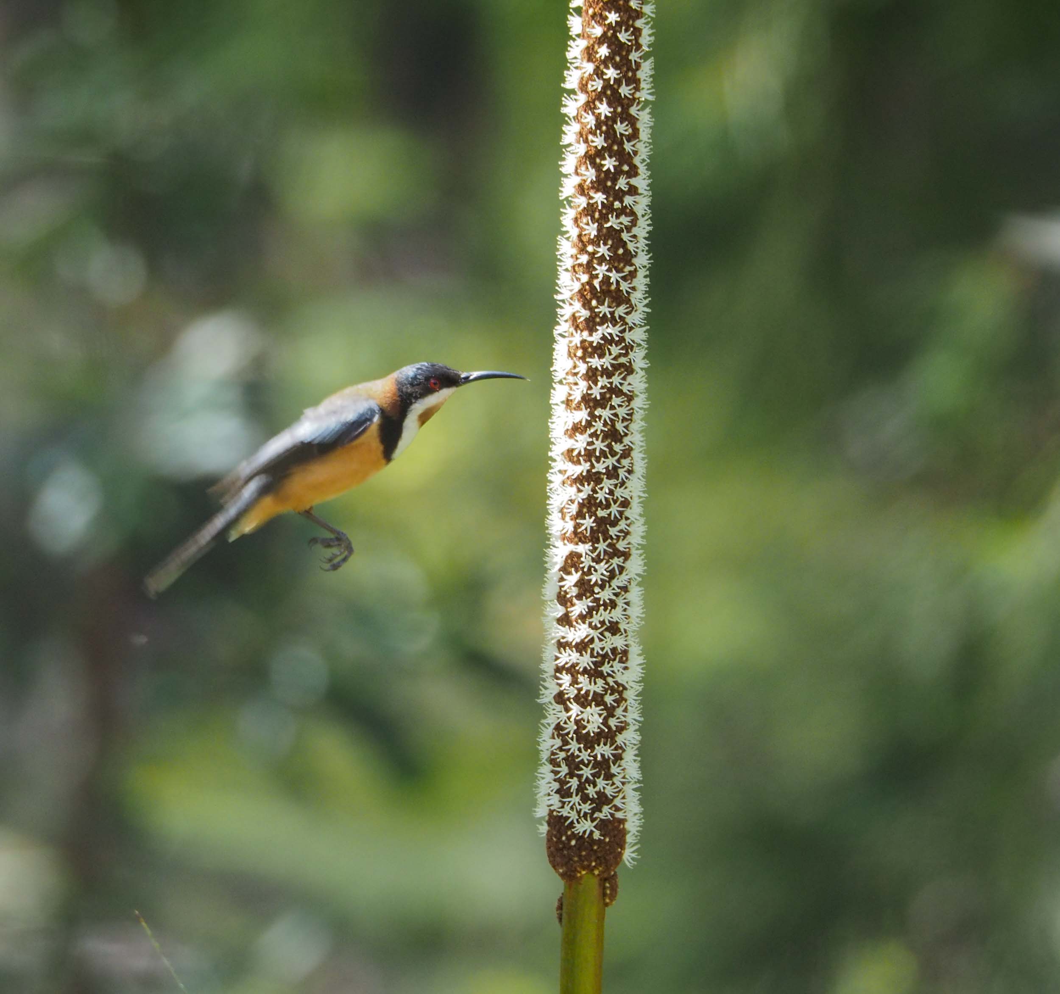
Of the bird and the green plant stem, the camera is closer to the green plant stem.
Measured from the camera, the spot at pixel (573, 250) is 55.8cm away.
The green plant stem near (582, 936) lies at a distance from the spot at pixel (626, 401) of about 16.3cm.
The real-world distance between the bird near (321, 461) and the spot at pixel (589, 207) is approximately 19.1cm.
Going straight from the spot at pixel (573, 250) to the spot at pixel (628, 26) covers 6.4cm.
